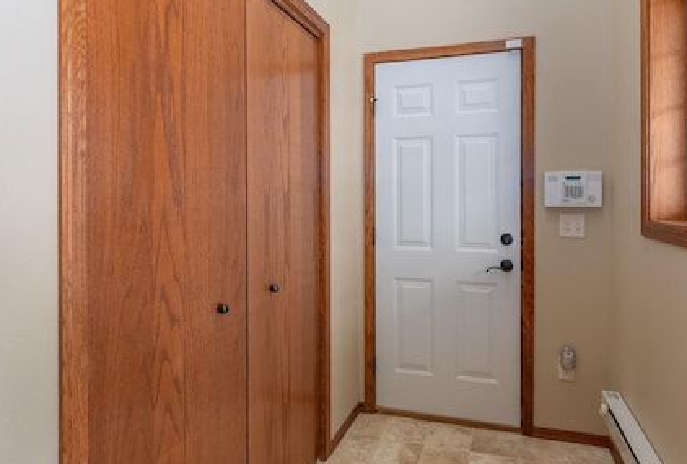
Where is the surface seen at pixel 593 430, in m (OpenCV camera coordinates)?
(1.32, 1.04, 2.25)

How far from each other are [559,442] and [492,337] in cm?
62

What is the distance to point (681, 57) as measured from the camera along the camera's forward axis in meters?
1.61

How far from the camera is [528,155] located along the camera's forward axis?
2.25 m

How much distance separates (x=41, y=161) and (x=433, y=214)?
6.43ft

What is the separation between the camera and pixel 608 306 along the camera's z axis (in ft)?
7.25

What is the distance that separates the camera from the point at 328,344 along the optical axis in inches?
85.8

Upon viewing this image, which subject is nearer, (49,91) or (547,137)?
(49,91)

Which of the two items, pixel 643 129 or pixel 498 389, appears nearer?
pixel 643 129

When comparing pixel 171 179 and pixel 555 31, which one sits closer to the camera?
pixel 171 179

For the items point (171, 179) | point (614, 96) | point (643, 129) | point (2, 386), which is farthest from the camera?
point (614, 96)

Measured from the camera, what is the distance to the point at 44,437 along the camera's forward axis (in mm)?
887

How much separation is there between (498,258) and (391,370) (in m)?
0.92

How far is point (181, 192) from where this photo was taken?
1226mm

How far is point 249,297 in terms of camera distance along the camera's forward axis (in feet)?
5.14

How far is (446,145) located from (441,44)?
578 millimetres

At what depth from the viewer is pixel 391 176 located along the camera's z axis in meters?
2.54

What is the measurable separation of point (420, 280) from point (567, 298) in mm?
788

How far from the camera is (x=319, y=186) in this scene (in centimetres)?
210

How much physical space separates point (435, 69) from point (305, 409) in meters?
1.92

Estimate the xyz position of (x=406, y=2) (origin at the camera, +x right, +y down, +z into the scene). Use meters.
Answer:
(0.37, -1.36, 2.46)

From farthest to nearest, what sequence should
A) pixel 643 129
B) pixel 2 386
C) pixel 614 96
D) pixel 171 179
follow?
1. pixel 614 96
2. pixel 643 129
3. pixel 171 179
4. pixel 2 386

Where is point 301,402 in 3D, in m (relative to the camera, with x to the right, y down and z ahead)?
(-0.18, 0.76, 2.00)
